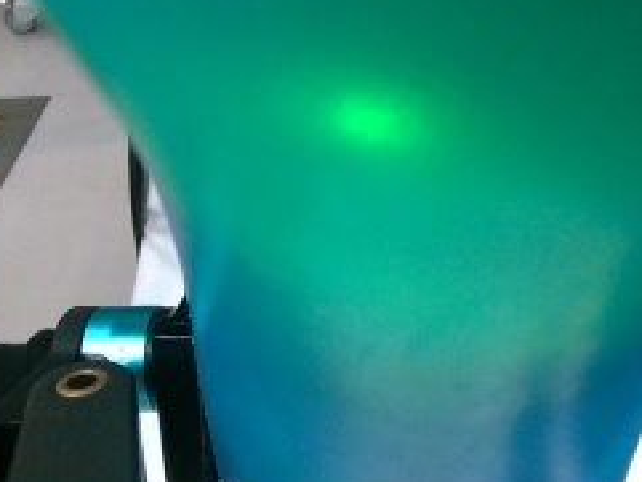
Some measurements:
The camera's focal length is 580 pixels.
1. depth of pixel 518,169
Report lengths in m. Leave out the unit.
0.05
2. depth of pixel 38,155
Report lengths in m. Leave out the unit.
1.43
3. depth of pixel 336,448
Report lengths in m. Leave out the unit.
0.06
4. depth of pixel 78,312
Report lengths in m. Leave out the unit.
0.09
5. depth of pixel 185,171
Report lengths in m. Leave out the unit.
0.06
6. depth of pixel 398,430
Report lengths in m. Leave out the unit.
0.06
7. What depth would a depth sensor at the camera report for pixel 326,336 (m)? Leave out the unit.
0.06
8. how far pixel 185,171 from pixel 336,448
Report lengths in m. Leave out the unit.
0.03
